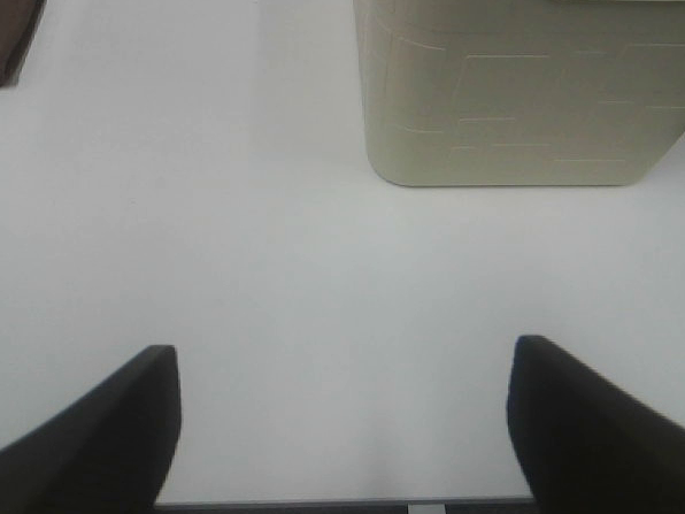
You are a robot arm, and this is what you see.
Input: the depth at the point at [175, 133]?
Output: approx. 44 cm
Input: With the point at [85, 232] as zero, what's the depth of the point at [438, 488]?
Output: approx. -7 cm
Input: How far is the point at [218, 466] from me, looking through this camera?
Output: approx. 32 cm
